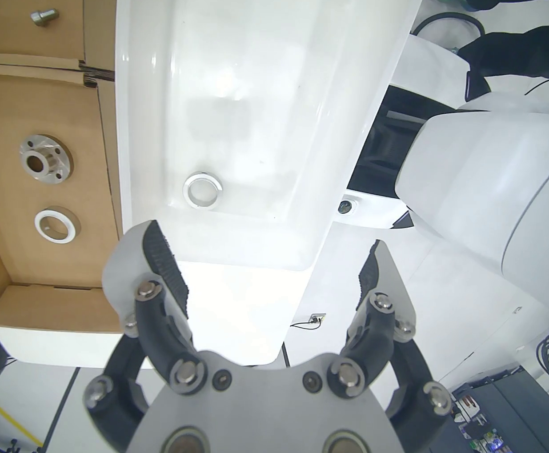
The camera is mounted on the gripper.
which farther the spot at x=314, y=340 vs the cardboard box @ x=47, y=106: the spot at x=314, y=340
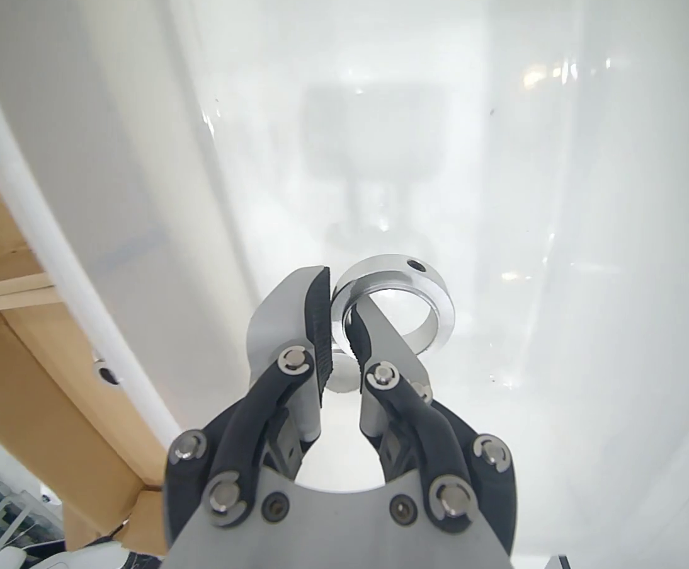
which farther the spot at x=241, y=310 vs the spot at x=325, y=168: the spot at x=241, y=310
